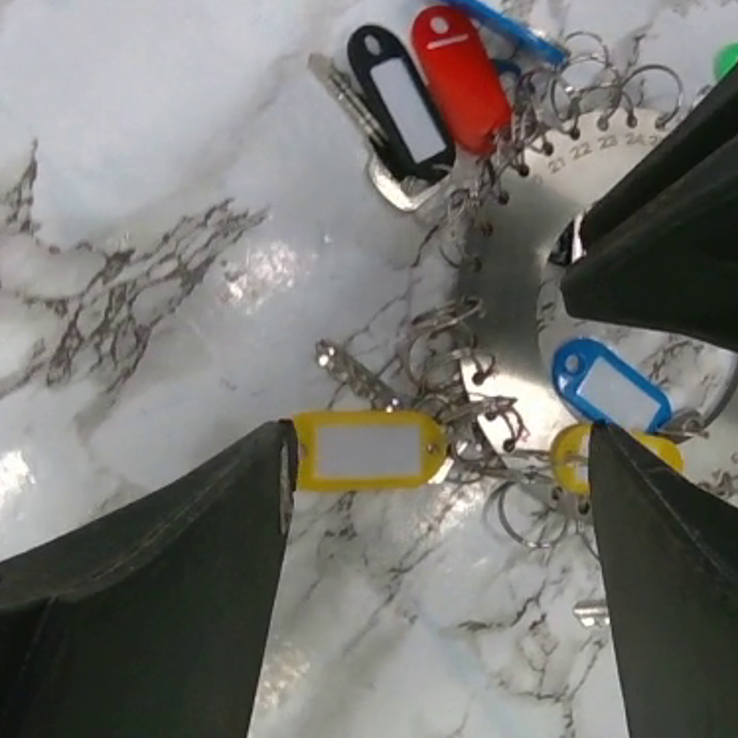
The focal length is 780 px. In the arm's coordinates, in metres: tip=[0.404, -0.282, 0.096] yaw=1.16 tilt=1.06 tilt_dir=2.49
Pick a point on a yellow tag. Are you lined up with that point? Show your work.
Yellow tag: pixel (369, 450)
Going straight down, the gripper lands at: (346, 442)
Gap right in the image ≈ 0.007 m
Gap up in the image ≈ -0.003 m
Image right, in the arm's axes = (cos(yaw), sin(yaw)) = (cos(1.16), sin(1.16)) = (0.399, 0.917)
Image up, in the arm's axes = (-sin(yaw), cos(yaw)) = (-0.917, 0.399)
Move = gap right × image right + gap up × image up = 0.007 × (0.399, 0.917) + (-0.003) × (-0.917, 0.399) = (0.006, 0.005) m
New position = tip + move = (0.404, -0.282) + (0.006, 0.005) = (0.410, -0.277) m
Length of the move = √(0.006² + 0.005²) = 0.008 m
Lined up (within 0.02 m)? 0.008 < 0.02, so yes
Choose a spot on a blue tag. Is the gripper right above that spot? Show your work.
Blue tag: pixel (592, 377)
Going straight down, the gripper lands at: (346, 442)
Gap right in the image ≈ 0.081 m
Gap up in the image ≈ 0.021 m
Image right, in the arm's axes = (cos(yaw), sin(yaw)) = (cos(1.16), sin(1.16)) = (0.399, 0.917)
Image up, in the arm's axes = (-sin(yaw), cos(yaw)) = (-0.917, 0.399)
Move = gap right × image right + gap up × image up = 0.081 × (0.399, 0.917) + 0.021 × (-0.917, 0.399) = (0.013, 0.083) m
New position = tip + move = (0.404, -0.282) + (0.013, 0.083) = (0.417, -0.199) m
Length of the move = √(0.013² + 0.083²) = 0.084 m
Lined up (within 0.02 m)? 0.084 ≥ 0.02, so no
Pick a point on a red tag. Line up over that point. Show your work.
Red tag: pixel (464, 87)
Going straight down, the gripper lands at: (346, 442)
Gap right in the image ≈ 0.033 m
Gap up in the image ≈ 0.108 m
Image right, in the arm's axes = (cos(yaw), sin(yaw)) = (cos(1.16), sin(1.16)) = (0.399, 0.917)
Image up, in the arm's axes = (-sin(yaw), cos(yaw)) = (-0.917, 0.399)
Move = gap right × image right + gap up × image up = 0.033 × (0.399, 0.917) + 0.108 × (-0.917, 0.399) = (-0.086, 0.073) m
New position = tip + move = (0.404, -0.282) + (-0.086, 0.073) = (0.318, -0.209) m
Length of the move = √((-0.086)² + 0.073²) = 0.113 m
Lined up to begin with (within 0.02 m)? 0.113 ≥ 0.02, so no
